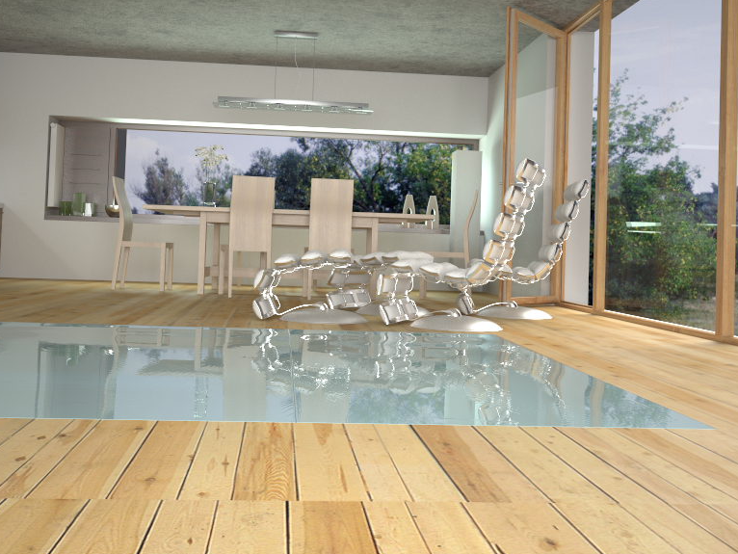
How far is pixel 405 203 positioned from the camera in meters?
9.74

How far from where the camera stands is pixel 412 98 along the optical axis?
959cm

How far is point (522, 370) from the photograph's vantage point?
3.29 meters

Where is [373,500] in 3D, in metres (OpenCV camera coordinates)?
(0.01, 0.39, 1.54)

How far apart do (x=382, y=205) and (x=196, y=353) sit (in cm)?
673

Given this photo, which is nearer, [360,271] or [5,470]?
[5,470]

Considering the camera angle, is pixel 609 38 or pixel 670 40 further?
pixel 609 38

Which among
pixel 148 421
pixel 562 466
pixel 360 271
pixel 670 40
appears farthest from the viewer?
pixel 360 271

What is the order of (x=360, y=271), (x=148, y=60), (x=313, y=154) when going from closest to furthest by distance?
(x=360, y=271), (x=148, y=60), (x=313, y=154)

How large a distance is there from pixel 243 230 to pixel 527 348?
365cm

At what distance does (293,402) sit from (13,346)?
1586 millimetres

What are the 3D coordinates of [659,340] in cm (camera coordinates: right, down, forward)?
(157, 34, 468)

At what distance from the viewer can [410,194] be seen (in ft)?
33.0

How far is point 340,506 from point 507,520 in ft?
0.93

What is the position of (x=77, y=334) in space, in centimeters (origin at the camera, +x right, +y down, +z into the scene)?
(-135, 27, 396)

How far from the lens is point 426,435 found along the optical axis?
209 centimetres

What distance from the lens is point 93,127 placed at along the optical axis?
9.60m

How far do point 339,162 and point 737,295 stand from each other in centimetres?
602

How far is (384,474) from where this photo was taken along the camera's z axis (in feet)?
5.63

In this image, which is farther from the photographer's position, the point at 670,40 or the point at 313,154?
the point at 313,154

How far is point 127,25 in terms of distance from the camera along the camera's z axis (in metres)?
7.80

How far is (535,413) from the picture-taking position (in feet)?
7.92

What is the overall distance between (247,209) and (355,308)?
1492 mm
